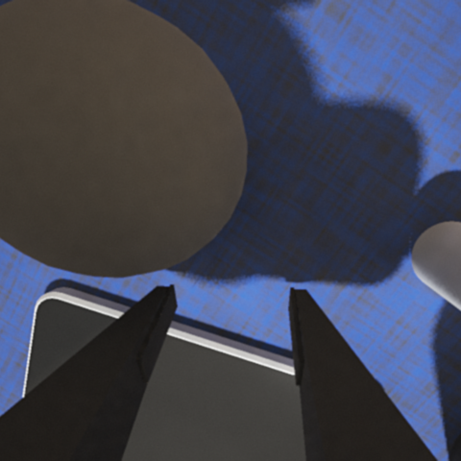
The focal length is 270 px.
### How far does the ball sit from the gripper fingertips?
71 mm.

### would 10 mm of forward travel leave the gripper short of the point at 252,109
Reply YES or NO.
YES.

### Up or down, and how much, to bring the fingers in line with the phone in the wrist camera picture?
Down 46 mm.

### 20 mm forward along the gripper axis — would that still leave it short of the point at 71,308? Reply YES or NO.
NO.

### In this picture, the phone is left of the gripper or right?
Left.

### For the next grasp on the point at 71,308, shift left or shift right?
Left.

